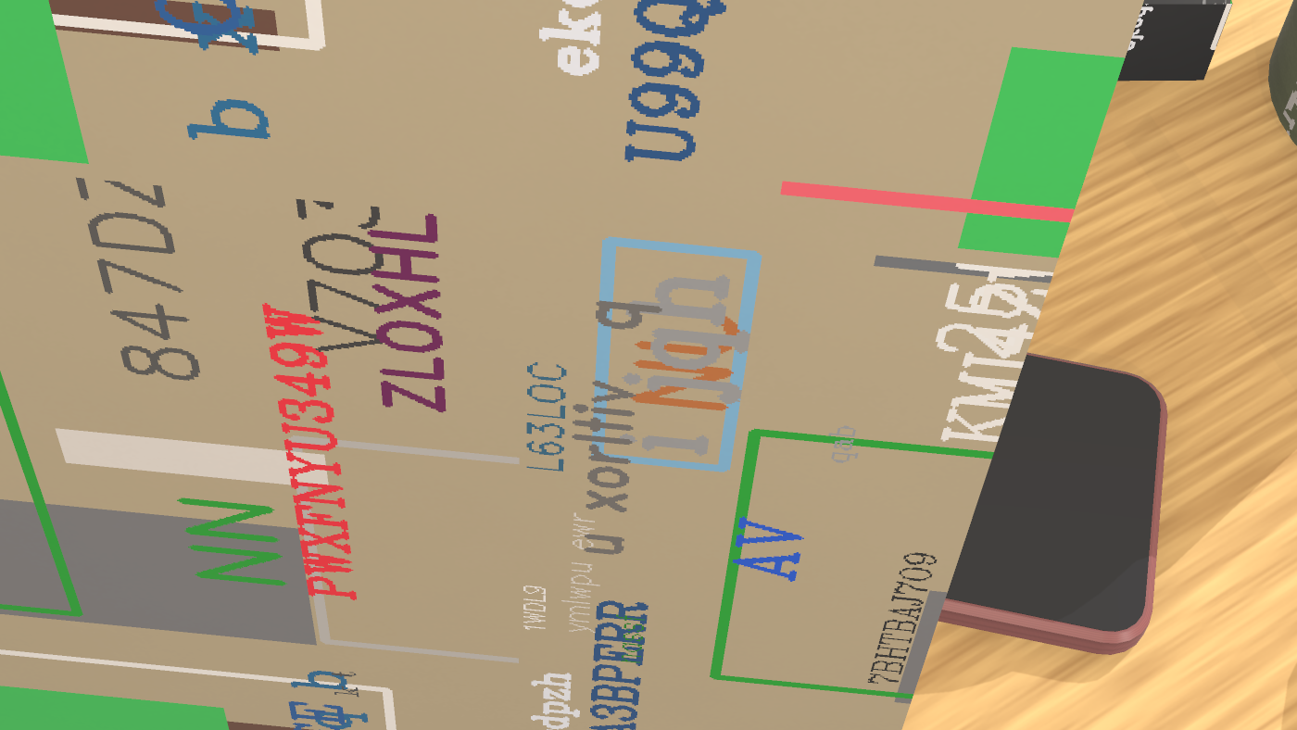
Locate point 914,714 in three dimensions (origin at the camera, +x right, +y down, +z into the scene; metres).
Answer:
(0.055, 0.072, 0.439)

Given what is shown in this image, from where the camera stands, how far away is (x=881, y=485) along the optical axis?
25.9 centimetres

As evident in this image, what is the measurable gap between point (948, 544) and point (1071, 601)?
18.8 centimetres

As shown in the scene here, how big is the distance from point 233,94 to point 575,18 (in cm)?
3.7

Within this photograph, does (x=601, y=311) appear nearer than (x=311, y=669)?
Yes

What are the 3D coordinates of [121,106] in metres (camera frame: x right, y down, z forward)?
(-0.053, -0.026, 0.214)

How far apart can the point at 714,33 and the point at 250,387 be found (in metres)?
0.083

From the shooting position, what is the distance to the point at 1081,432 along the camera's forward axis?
0.473 meters

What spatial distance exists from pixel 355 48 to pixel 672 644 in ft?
0.390

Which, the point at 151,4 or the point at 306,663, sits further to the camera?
the point at 306,663

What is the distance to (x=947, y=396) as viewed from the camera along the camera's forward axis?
0.242m

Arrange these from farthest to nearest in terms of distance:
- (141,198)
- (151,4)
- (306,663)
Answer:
(306,663) > (141,198) > (151,4)

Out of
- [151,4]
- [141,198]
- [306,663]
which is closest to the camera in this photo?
[151,4]

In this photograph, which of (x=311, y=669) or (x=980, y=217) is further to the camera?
(x=311, y=669)

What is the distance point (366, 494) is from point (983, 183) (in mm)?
97

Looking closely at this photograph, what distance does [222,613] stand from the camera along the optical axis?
0.982ft

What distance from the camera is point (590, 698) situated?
12.24 inches

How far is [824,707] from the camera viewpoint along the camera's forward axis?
30.7 cm

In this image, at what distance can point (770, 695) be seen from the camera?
305 millimetres

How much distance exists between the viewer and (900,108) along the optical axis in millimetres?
205

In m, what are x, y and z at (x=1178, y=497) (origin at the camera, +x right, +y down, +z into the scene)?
(0.118, 0.030, 0.474)

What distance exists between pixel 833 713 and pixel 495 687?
5.0 cm

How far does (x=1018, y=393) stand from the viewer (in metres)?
0.478
